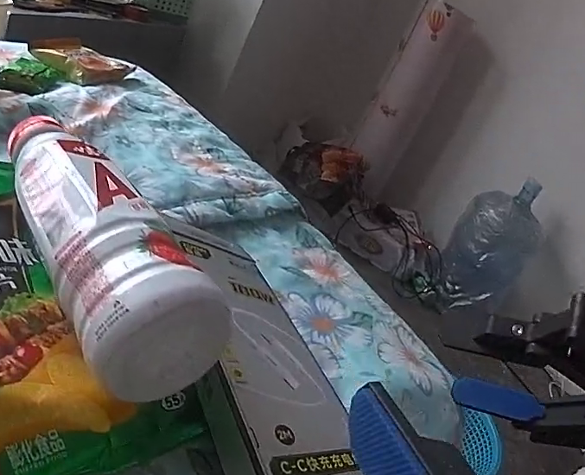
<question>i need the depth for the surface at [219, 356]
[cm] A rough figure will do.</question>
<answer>about 23cm</answer>
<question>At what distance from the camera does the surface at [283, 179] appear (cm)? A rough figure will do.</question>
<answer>about 154cm</answer>
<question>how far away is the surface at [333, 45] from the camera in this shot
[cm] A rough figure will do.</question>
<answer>about 178cm</answer>
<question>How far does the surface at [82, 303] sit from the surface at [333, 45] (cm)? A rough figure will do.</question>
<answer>about 174cm</answer>
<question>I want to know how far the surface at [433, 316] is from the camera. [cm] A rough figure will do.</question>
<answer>about 157cm</answer>
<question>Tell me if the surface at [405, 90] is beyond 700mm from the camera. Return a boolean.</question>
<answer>true</answer>
